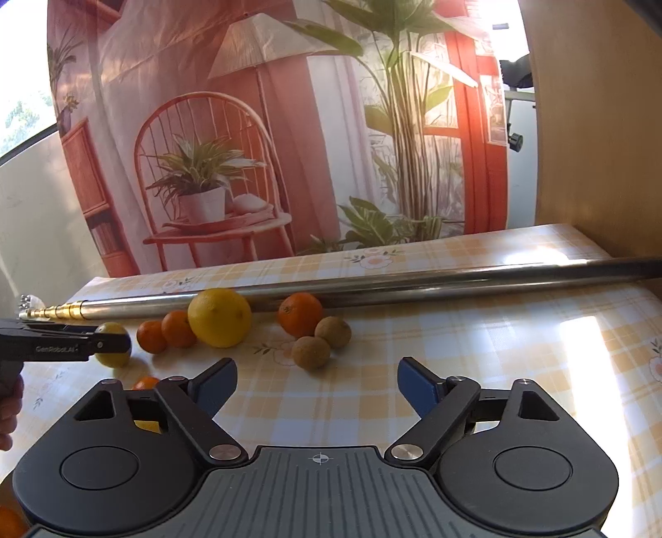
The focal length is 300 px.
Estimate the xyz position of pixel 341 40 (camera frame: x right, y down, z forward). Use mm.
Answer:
(48, -489, 460)

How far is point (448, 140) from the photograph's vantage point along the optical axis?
0.526 meters

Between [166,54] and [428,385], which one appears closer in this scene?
[428,385]

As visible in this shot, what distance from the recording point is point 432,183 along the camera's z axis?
585 mm

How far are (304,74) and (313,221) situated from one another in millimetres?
338

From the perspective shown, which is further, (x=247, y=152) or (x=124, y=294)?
(x=247, y=152)

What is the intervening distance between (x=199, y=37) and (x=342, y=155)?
441 millimetres

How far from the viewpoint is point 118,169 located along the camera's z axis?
700 millimetres

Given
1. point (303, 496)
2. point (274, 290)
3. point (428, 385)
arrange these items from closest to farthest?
point (303, 496) < point (428, 385) < point (274, 290)

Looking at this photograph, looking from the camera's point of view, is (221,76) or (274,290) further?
(221,76)

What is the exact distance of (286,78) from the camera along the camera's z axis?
0.524 m

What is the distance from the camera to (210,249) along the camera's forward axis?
2.612 ft

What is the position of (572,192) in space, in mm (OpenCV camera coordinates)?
(407, -156, 350)

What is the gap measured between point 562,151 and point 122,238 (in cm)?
111.1

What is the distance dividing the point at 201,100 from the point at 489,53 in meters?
0.625

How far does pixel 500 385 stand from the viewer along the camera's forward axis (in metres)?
0.180

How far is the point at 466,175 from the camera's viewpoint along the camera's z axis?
554 mm

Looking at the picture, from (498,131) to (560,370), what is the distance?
52.9 cm

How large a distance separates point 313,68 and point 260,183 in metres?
0.290

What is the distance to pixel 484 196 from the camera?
22.20 inches

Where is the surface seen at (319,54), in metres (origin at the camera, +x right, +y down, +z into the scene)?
(0.005, -0.465, 0.485)

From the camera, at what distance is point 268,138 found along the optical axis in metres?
0.610

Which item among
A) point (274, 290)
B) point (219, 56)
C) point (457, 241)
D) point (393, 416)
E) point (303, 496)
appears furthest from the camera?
point (219, 56)
